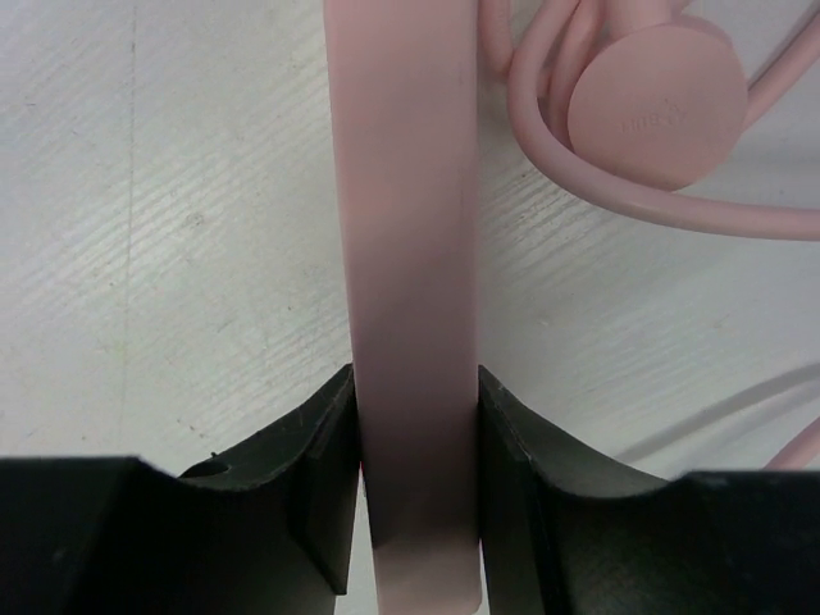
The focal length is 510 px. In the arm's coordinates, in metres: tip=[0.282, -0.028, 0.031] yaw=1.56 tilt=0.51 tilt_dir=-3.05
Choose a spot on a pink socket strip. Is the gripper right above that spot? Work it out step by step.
Pink socket strip: pixel (400, 54)
Going straight down, the gripper lands at: (415, 376)
Offset right in the image ≈ -0.001 m
Offset up in the image ≈ 0.083 m
Image right, in the arm's axes = (cos(yaw), sin(yaw)) = (cos(1.56), sin(1.56)) = (0.011, 1.000)
Image up, in the arm's axes = (-sin(yaw), cos(yaw)) = (-1.000, 0.011)
Move = offset right × image right + offset up × image up = -0.001 × (0.011, 1.000) + 0.083 × (-1.000, 0.011) = (-0.083, 0.000) m
Goal = tip + move = (0.282, -0.028) + (-0.083, 0.000) = (0.199, -0.028) m
Length of the move = √((-0.083)² + 0.000²) = 0.083 m
Lined up (within 0.02 m)? 0.083 ≥ 0.02, so no
